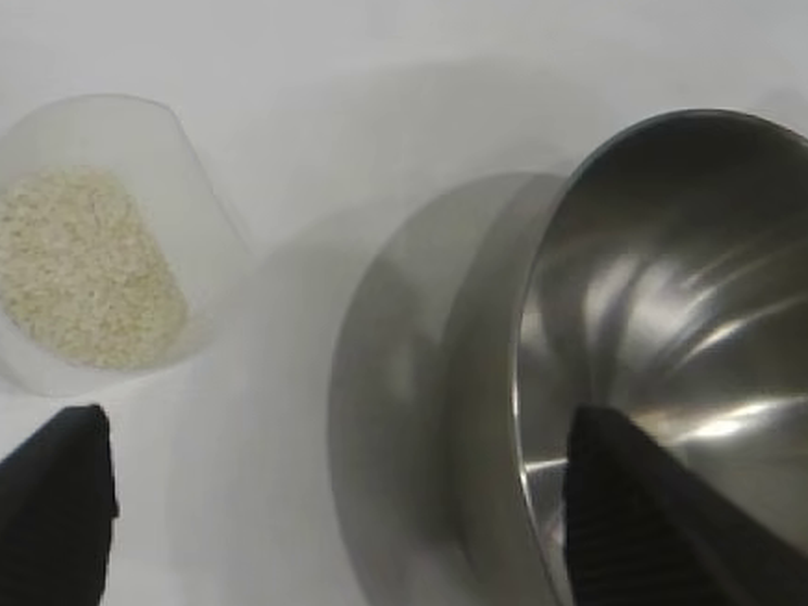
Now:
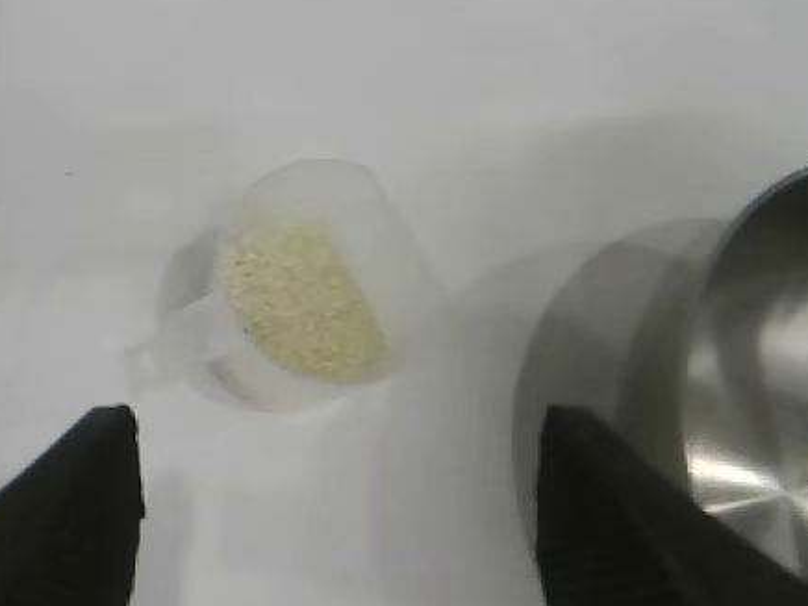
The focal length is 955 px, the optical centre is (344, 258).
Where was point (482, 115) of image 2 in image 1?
[299, 53]
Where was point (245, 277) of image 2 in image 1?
[14, 236]
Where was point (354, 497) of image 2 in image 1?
[153, 491]
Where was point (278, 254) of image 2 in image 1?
[57, 209]
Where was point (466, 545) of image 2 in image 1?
[280, 537]
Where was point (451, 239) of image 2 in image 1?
[264, 193]
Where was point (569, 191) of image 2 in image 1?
[392, 141]
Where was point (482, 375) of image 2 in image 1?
[299, 345]
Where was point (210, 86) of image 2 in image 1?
out of view
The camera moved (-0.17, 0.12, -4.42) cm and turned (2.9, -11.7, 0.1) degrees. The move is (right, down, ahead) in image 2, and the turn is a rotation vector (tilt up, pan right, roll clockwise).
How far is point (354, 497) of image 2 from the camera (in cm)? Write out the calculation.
Same point in image 1: (153, 491)
Lens distortion: small
Corrected for the turn = (153, 491) rotated by (-2.9, 11.7, -0.1) degrees = (350, 538)
Shift in y = 538 - 497 = 41 px
Pixels from centre = 538 - 258 = 280 px
Depth = (focal length * move down - pixels from centre * move ahead) / shift = (955 * 0.12 - 280 * (-4.42)) / 41 = (114.6 - (-1237.6)) / 41 = 1352.2 / 41 = 33.0 cm
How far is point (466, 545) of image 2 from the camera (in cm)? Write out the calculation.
Same point in image 1: (280, 537)
Lens distortion: small
Corrected for the turn = (280, 537) rotated by (-2.9, 11.7, -0.1) degrees = (477, 593)
Shift in y = 593 - 545 = 48 px
Pixels from centre = 593 - 258 = 335 px
Depth = (focal length * move down - pixels from centre * move ahead) / shift = (955 * 0.12 - 335 * (-4.42)) / 48 = (114.6 - (-1480.7)) / 48 = 1595.3 / 48 = 33.2 cm
